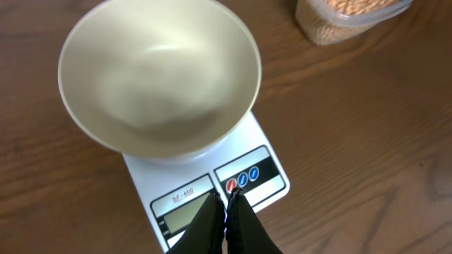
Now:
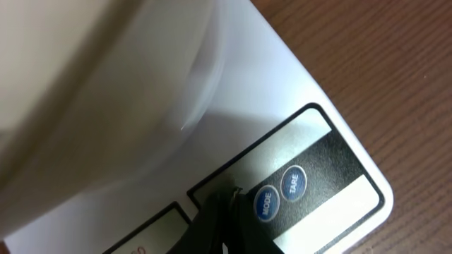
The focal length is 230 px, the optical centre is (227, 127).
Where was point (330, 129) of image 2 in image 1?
[269, 155]
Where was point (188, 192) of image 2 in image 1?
[213, 170]
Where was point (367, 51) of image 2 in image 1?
[288, 130]
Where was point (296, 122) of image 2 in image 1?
[257, 151]
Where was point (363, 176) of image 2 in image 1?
[279, 175]
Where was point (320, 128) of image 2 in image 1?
[265, 154]
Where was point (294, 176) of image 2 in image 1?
[254, 170]
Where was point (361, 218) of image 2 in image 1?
[277, 191]
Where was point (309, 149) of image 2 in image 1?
[261, 161]
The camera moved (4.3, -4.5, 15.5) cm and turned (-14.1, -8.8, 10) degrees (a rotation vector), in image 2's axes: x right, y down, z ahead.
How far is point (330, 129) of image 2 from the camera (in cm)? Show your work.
In image 1: (269, 155)
Lens distortion: small
Without the rotation = (269, 155) rotated by (14.1, 8.8, -10) degrees = (307, 87)
Disparity in y = 87 - 129 = -42 px
Pixels from centre = 87 - 127 = -40 px
Depth = (focal length · move down - pixels from centre · move ahead) / disparity = (230 · (-4.5) - (-40) · 15.5) / (-42) = (-1035 - (-620)) / (-42) = -415 / (-42) = 9.9 cm
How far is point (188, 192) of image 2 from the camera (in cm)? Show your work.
In image 1: (213, 170)
Lens distortion: small
Without the rotation = (213, 170) rotated by (14.1, 8.8, -10) degrees = (251, 112)
Disparity in y = 112 - 192 = -80 px
Pixels from centre = 112 - 127 = -15 px
Depth = (focal length · move down - pixels from centre · move ahead) / disparity = (230 · (-4.5) - (-15) · 15.5) / (-80) = (-1035 - (-232.5)) / (-80) = -802.5 / (-80) = 10.0 cm
